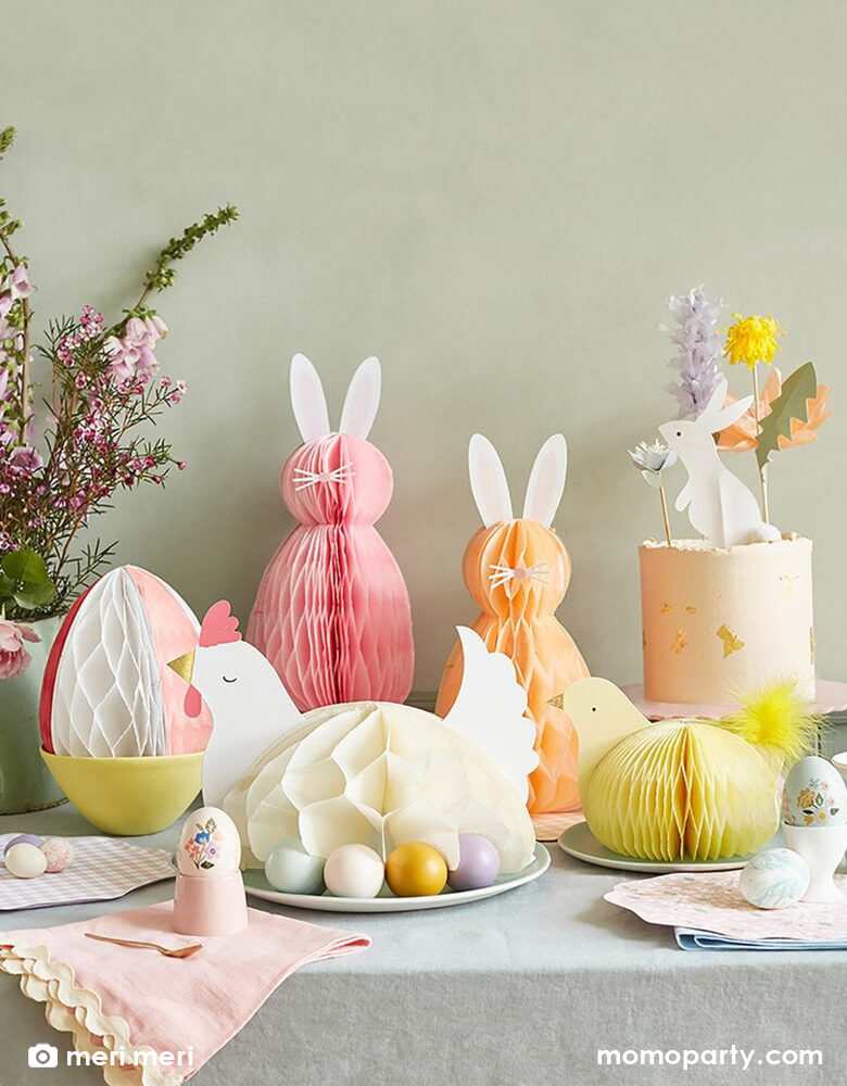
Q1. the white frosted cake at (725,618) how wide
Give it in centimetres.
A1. I'd put it at 14.8 cm.

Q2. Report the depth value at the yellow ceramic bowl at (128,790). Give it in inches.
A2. I'd estimate 63.6 in.

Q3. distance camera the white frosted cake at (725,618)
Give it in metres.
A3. Depth: 1.686 m.

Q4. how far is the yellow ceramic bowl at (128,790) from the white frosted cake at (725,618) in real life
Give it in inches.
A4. Estimated: 20.7 in.

